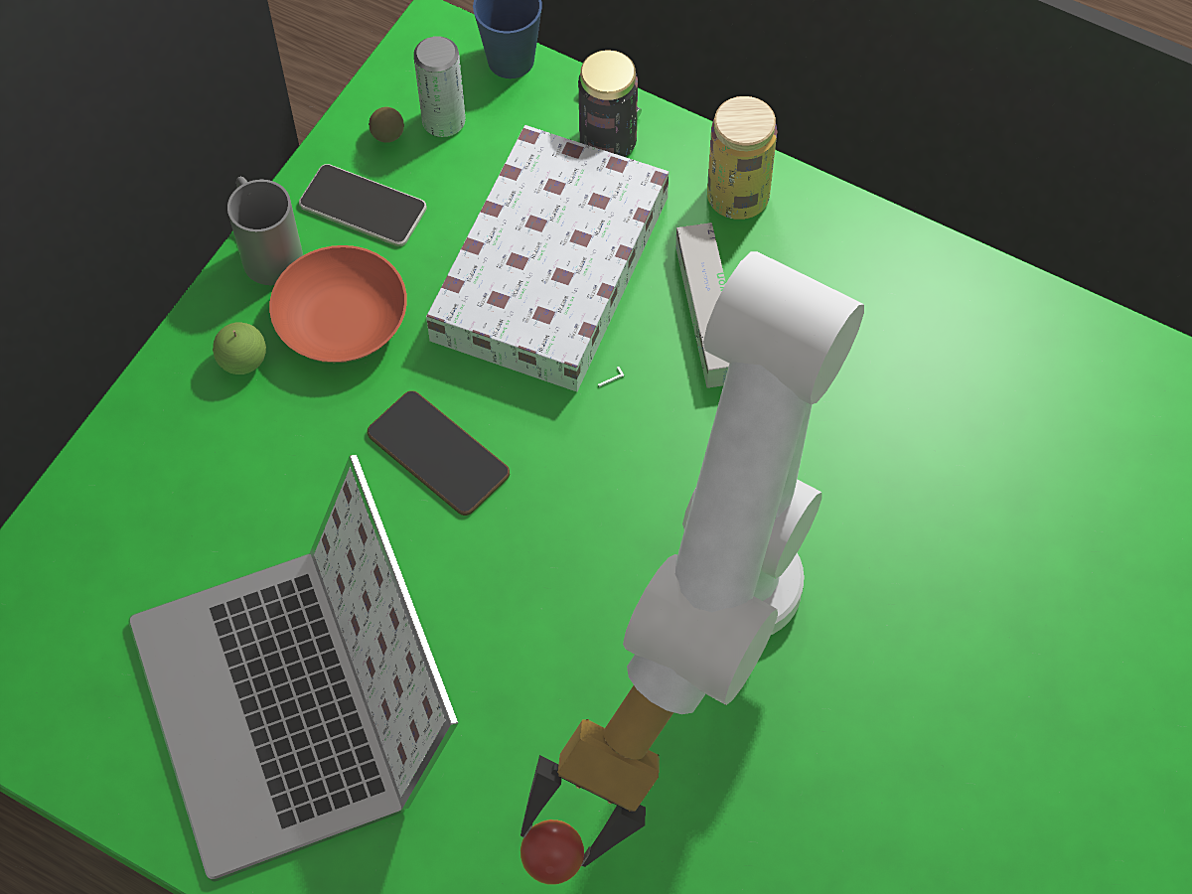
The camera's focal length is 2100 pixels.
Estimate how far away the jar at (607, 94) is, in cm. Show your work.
Physical span ~ 12.3 cm
Opposite edges: (607, 51), (607, 151)
Span in pixels = 151 - 51 = 100 px
Depth = focal length * physical span / span in pixels = 2100 * 12.3 / 100 = 258.3 cm
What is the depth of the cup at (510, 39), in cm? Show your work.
Physical span ~ 6.7 cm
Opposite edges: (481, 39), (536, 39)
Span in pixels = 536 - 481 = 55 px
Depth = focal length * physical span / span in pixels = 2100 * 6.7 / 55 = 255.8 cm
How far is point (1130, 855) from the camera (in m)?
2.132
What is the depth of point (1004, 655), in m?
2.236
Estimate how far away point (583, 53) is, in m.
3.013
